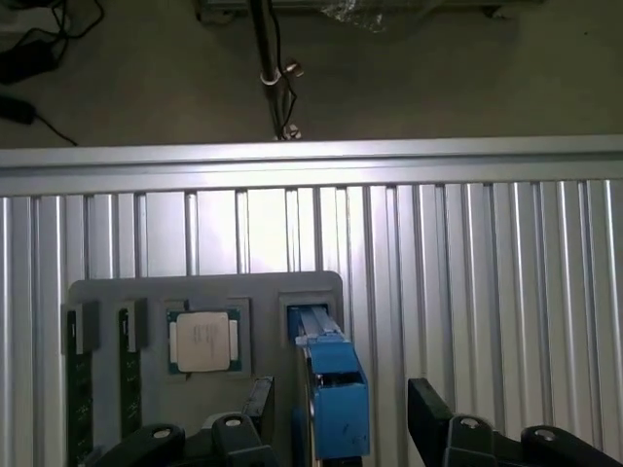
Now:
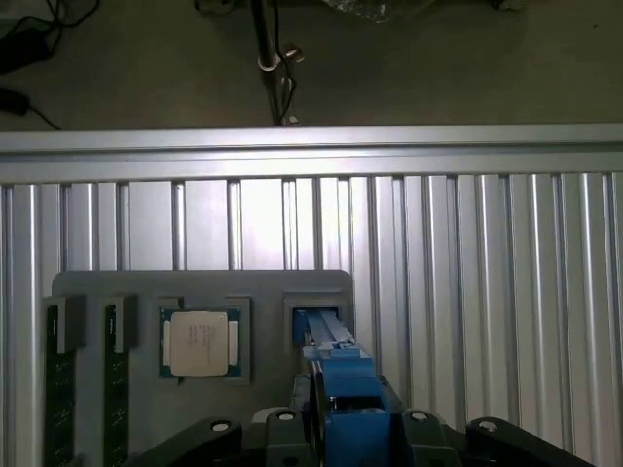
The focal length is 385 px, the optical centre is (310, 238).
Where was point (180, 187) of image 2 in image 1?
[192, 196]
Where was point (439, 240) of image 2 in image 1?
[429, 244]
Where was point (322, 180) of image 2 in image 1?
[322, 189]
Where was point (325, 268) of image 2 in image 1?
[325, 269]
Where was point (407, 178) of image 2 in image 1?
[399, 187]
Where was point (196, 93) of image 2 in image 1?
[198, 102]
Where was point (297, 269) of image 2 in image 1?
[299, 270]
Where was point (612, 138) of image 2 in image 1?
[587, 149]
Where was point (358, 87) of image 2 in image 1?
[356, 94]
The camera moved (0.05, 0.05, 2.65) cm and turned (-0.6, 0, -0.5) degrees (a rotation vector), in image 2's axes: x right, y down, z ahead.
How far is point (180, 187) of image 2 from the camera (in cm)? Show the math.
In image 1: (192, 196)
Lens distortion: small
With the camera's turn undone = (192, 196) rotated by (0.6, 0, 0.5) degrees = (192, 191)
Disparity in x = 192 - 180 = 12 px
Pixels from centre = 192 - 310 = -118 px
Depth = (focal length × move right - pixels from centre × move ahead) / disparity = (385 × 0.05 - (-118) × 2.65) / 12 = (19.25 - (-312.7)) / 12 = 331.95 / 12 = 27.7 cm
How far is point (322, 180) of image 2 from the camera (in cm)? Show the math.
In image 1: (322, 189)
Lens distortion: small
With the camera's turn undone = (322, 189) rotated by (0.6, 0, 0.5) degrees = (322, 185)
Disparity in y = 185 - 180 = 5 px, too small to triangulate
Depth ≈ 28.3 cm
